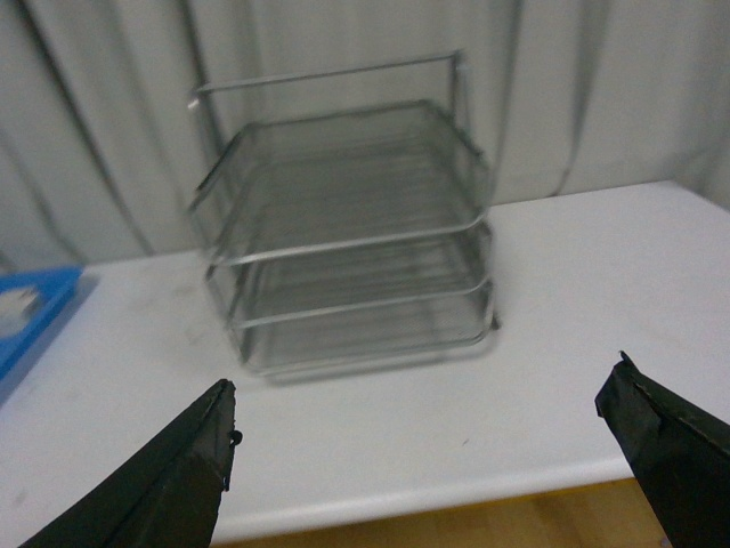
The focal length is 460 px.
depth from camera for the point at (309,19)
=> About 0.564 meters
Report the depth value at the point at (712,98).
=> About 0.663 meters
Please estimate how far the point at (408,419) lies from the point at (712,98).
=> About 0.660 meters
What's the depth of the point at (408,419) in this frame?
=> About 0.423 meters
Check: the point at (500,491) nearer than 0.72 meters to camera? Yes or no?
=> Yes
Determine the distance from the point at (84,56) to the point at (162,311).
=> About 0.329 meters
